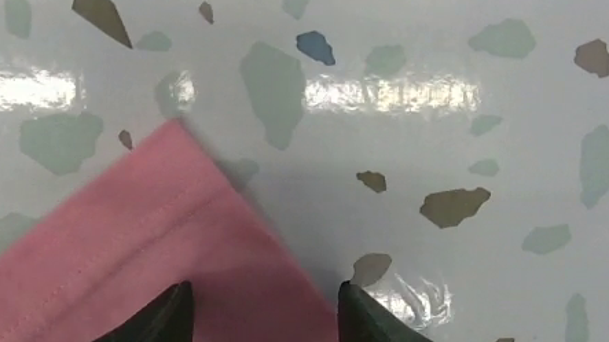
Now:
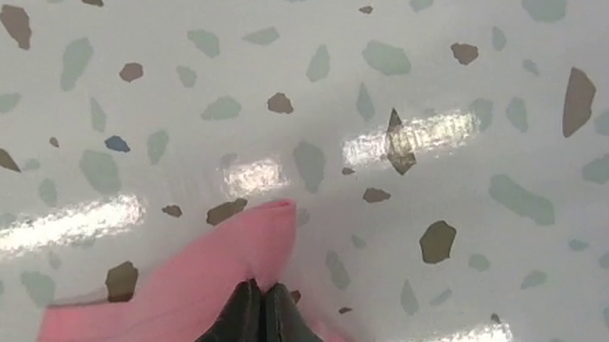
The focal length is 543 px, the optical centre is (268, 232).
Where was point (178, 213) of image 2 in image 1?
[380, 187]
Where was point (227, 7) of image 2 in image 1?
out of view
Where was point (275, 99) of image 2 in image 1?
[590, 48]
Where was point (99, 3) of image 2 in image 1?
out of view
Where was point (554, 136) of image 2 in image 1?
out of view
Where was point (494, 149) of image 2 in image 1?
out of view
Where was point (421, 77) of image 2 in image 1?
out of view
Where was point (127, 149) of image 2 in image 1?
[331, 60]
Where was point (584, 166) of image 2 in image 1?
out of view
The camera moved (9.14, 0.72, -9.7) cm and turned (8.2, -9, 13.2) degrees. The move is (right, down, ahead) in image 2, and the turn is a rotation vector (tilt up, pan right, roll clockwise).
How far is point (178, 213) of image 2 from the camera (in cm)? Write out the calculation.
Same point in image 1: (380, 187)
Lens distortion: small
Corrected for the turn = (380, 187) rotated by (-8.2, 9, -13.2) degrees = (466, 229)
Parallax in x = 466 − 178 = 288 px
Pixels from centre = 466 − 268 = 198 px
Depth = (focal length × move right − pixels from centre × move ahead) ÷ parallax = (543 × 9.14 − 198 × (-9.7)) ÷ 288 = (4963.02 − (-1920.6)) ÷ 288 = 6883.62 ÷ 288 = 23.9 cm
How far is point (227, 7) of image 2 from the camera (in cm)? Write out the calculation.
Same point in image 1: out of view, so can't triangulate
Depth ≈ 22.7 cm
